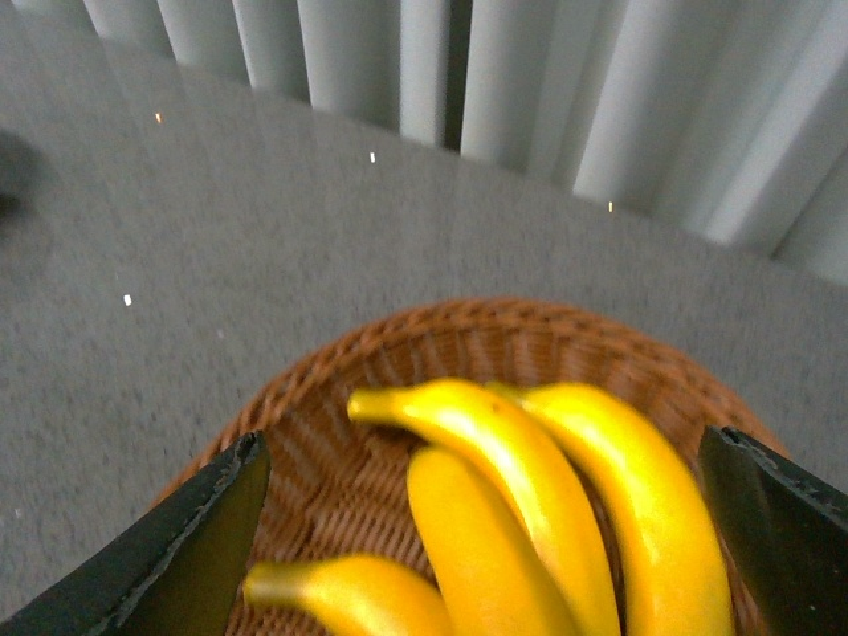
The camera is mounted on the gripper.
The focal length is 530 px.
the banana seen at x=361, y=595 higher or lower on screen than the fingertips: lower
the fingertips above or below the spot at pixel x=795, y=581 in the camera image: above
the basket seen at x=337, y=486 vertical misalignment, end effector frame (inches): 5.3 down
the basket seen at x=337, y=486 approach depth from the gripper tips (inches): 4.4
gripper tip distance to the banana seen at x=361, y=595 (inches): 5.2
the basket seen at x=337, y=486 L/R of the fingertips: left
